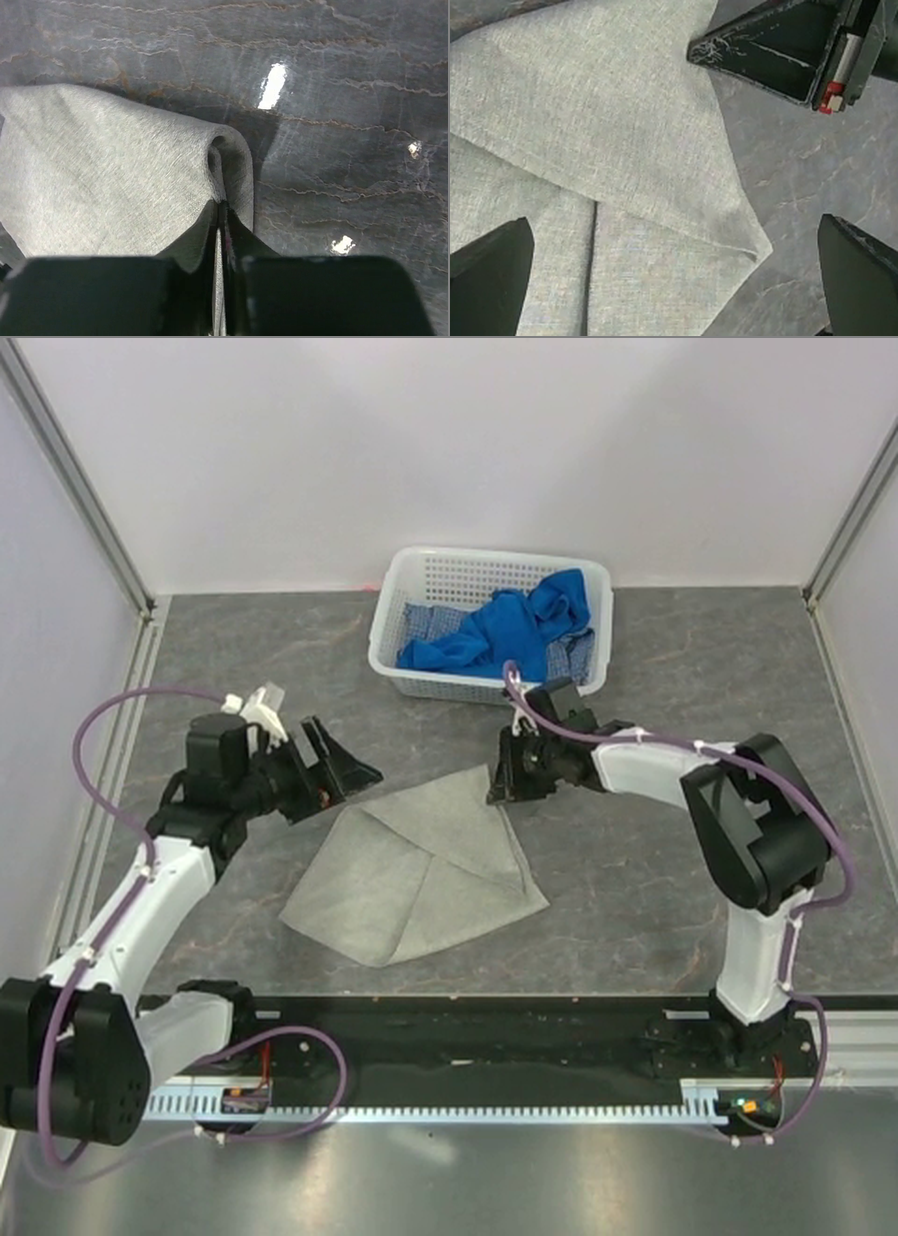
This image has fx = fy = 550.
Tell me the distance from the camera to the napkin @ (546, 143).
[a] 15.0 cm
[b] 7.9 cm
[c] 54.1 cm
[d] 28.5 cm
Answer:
d
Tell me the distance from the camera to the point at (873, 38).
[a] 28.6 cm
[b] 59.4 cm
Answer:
a
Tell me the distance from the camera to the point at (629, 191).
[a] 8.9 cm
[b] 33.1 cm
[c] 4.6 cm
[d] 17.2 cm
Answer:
b
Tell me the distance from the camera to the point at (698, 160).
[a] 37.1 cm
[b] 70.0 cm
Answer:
a
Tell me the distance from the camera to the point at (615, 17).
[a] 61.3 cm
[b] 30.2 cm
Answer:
b
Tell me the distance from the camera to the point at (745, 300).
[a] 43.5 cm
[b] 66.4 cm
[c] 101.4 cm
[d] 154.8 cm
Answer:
a
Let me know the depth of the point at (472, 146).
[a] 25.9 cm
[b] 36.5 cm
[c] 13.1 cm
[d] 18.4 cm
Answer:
a
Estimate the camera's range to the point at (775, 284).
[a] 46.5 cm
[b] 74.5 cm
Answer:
a
